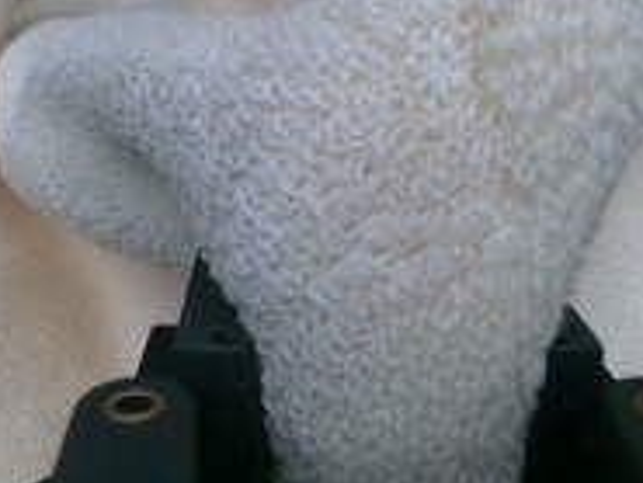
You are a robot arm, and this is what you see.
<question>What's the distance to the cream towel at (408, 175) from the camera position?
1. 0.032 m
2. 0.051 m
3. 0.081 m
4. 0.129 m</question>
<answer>3.</answer>
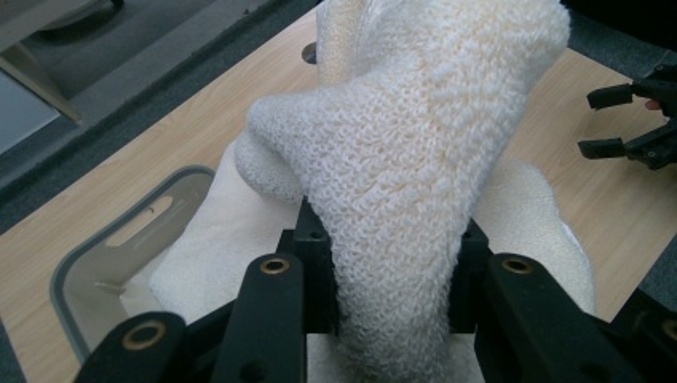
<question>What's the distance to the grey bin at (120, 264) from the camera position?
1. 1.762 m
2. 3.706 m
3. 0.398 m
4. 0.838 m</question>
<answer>3.</answer>
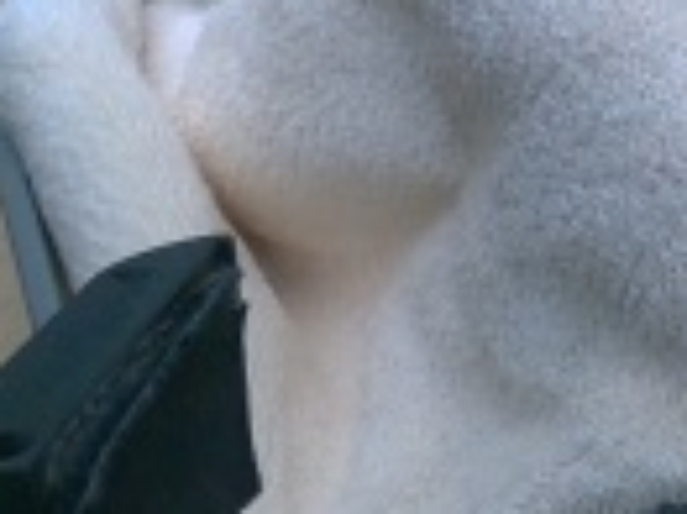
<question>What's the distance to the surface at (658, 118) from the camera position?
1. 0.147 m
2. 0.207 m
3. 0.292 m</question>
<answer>1.</answer>
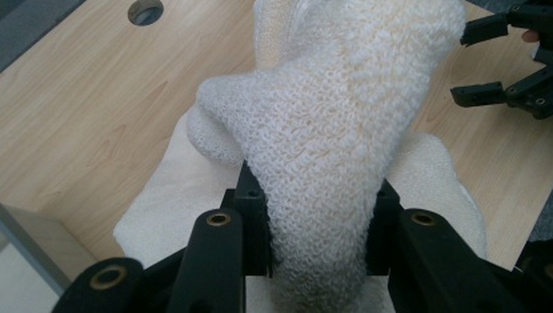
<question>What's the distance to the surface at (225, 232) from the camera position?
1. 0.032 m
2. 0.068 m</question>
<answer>2.</answer>
